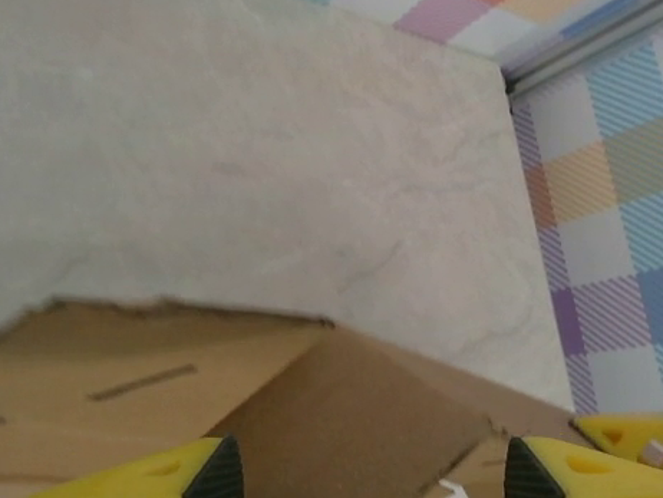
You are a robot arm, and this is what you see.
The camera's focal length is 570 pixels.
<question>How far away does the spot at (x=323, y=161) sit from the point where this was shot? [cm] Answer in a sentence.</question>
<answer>In camera coordinates, the spot at (x=323, y=161) has a depth of 50.9 centimeters.</answer>
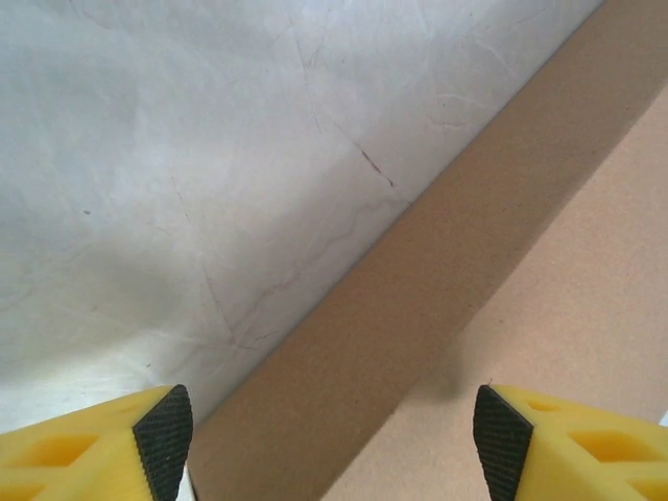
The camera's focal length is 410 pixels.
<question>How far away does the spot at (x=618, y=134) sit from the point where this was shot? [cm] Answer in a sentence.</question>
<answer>In camera coordinates, the spot at (x=618, y=134) has a depth of 10.9 centimeters.</answer>
